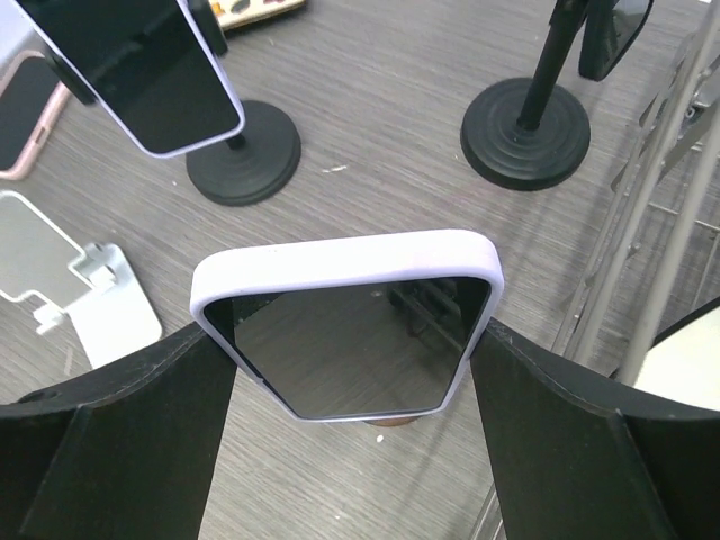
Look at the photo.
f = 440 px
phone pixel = (350, 321)
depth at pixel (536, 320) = 349 mm.
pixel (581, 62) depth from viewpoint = 241 mm.
